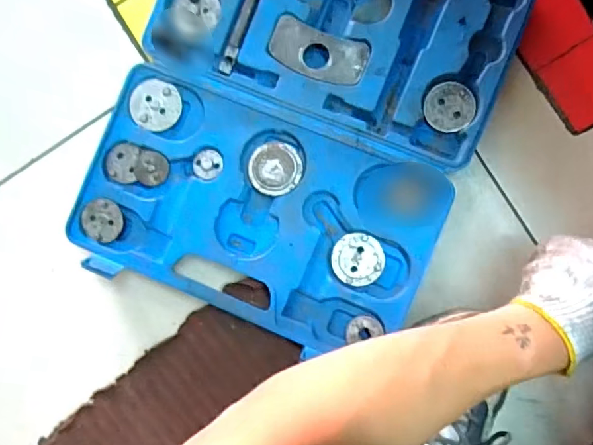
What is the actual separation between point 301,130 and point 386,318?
197mm

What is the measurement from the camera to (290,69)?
0.481m

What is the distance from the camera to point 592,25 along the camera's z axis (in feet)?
1.546

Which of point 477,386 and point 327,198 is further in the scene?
point 327,198

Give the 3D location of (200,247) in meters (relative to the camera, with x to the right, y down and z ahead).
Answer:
(-0.095, 0.025, 0.494)

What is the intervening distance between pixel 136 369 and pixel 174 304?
3.06 inches

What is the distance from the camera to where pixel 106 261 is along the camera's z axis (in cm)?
49.2

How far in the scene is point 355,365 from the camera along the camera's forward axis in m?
0.294

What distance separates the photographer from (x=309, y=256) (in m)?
0.481

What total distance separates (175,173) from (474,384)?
337 millimetres

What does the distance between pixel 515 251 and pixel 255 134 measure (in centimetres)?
27.5

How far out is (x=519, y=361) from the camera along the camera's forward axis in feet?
1.091

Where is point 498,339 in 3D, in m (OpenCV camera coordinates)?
(0.137, 0.079, 0.335)

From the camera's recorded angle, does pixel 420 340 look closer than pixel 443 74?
Yes

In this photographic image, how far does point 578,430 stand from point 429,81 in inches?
14.29

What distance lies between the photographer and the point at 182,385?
0.510 m

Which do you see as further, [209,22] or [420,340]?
[209,22]

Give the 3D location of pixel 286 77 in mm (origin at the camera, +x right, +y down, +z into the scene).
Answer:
(-9, -141, 483)

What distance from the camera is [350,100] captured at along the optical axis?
0.475 meters

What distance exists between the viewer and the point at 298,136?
48.2 cm

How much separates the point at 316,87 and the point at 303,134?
4.7 centimetres
